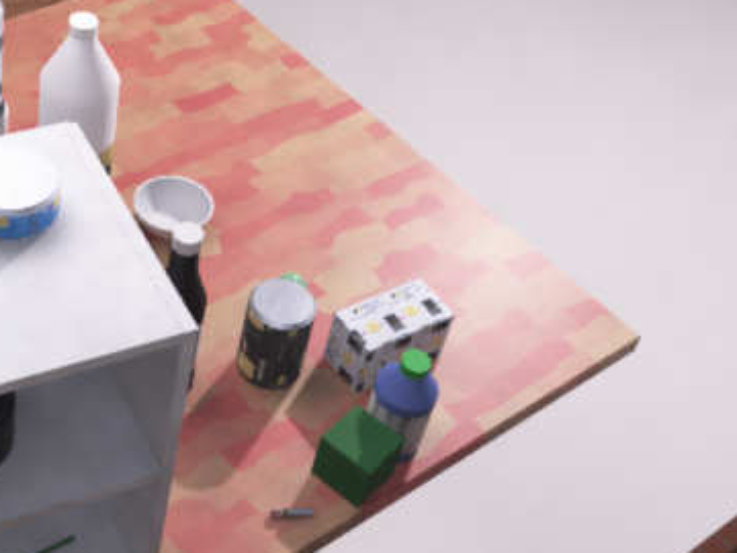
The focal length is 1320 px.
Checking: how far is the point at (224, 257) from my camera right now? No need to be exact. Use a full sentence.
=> The z-distance from the camera to the point at (224, 257) is 1.6 meters.
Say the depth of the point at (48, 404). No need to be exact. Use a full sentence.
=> In this image, the depth of the point at (48, 404) is roughly 1.2 meters.
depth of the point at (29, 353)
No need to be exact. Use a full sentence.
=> The point at (29, 353) sits 1.0 meters from the camera.
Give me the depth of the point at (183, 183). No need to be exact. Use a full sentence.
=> The z-distance from the camera to the point at (183, 183) is 1.6 meters.
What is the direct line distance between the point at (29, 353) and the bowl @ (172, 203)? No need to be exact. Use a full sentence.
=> As the crow flies, the point at (29, 353) to the bowl @ (172, 203) is 0.7 meters.
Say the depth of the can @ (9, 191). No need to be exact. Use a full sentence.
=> Looking through the camera, the can @ (9, 191) is about 1.0 meters away.
